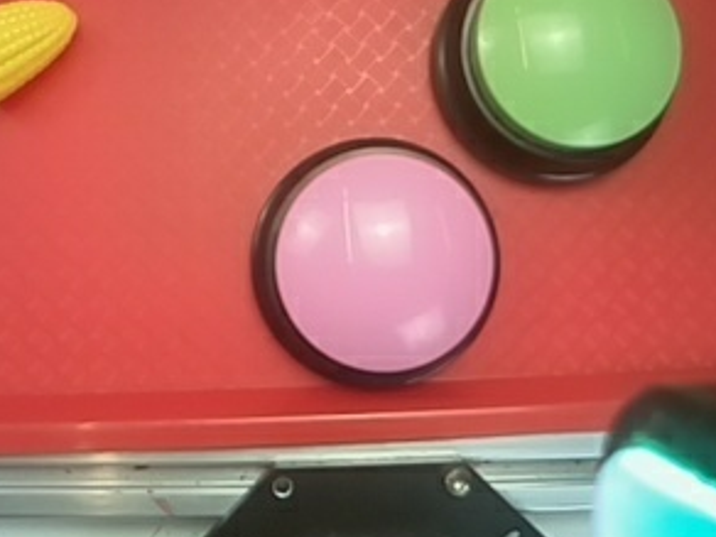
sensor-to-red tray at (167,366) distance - 29.3cm
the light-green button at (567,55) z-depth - 27.7cm
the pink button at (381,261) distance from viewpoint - 26.6cm
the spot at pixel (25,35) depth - 28.0cm
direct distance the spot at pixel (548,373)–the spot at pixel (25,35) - 22.8cm
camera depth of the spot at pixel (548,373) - 30.6cm
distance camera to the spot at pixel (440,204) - 26.9cm
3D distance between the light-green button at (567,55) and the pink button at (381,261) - 9.6cm
